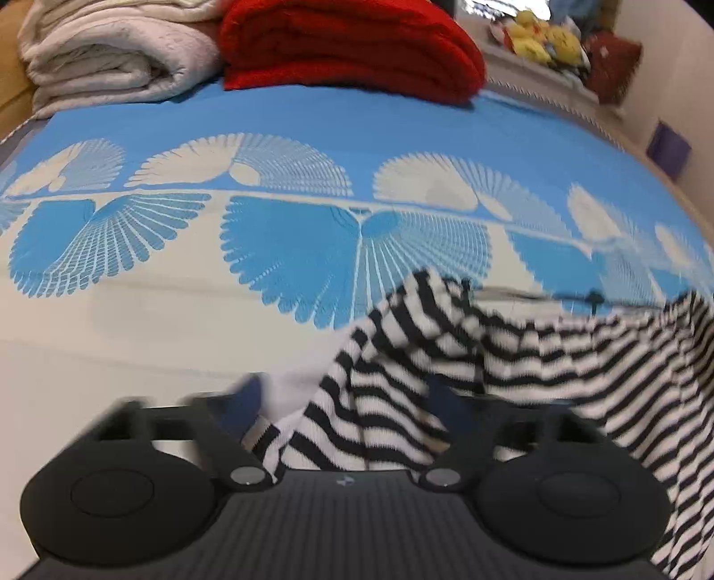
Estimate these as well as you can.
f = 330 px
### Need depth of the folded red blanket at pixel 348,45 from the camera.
52.7 centimetres

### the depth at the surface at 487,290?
29.7 centimetres

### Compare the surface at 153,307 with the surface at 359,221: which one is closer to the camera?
the surface at 153,307

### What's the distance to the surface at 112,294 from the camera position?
23.2 centimetres

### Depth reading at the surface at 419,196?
38.1 centimetres

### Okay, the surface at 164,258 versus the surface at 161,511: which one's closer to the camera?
the surface at 161,511

